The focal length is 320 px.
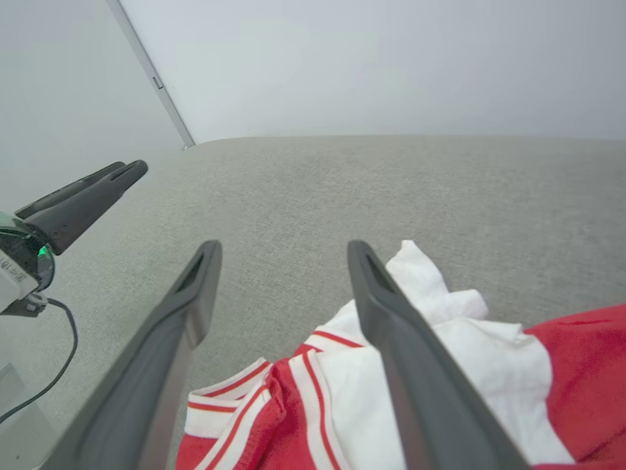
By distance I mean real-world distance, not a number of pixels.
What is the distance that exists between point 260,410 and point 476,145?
38.3 centimetres

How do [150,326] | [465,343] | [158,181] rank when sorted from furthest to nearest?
[158,181], [465,343], [150,326]

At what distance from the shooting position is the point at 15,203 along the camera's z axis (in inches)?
26.00

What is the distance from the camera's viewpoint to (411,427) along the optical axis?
66 millimetres

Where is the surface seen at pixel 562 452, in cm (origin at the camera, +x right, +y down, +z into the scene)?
(12.0, 10.4, 15.8)

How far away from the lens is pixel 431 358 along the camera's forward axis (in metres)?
0.072

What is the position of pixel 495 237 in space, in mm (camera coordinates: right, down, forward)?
(148, 2, 273)

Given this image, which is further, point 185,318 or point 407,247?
point 407,247

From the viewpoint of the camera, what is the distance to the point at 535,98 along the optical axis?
0.511 meters

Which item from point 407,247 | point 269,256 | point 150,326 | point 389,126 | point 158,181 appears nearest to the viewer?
point 150,326

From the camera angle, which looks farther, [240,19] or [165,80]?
[165,80]

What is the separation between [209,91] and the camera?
853mm

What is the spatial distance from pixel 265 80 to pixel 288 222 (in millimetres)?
522

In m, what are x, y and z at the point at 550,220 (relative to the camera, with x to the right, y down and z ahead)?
(0.192, -0.012, 0.275)

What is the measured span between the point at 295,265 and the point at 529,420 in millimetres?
195

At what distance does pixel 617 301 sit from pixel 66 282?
560 millimetres

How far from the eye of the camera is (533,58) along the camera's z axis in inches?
18.90

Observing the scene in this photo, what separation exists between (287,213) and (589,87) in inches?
18.50

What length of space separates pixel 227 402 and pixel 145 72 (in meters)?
0.995

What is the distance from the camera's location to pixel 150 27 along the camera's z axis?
0.803 m

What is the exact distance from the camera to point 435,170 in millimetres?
368

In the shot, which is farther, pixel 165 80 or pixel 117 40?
pixel 165 80

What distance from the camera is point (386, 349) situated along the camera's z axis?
81 mm
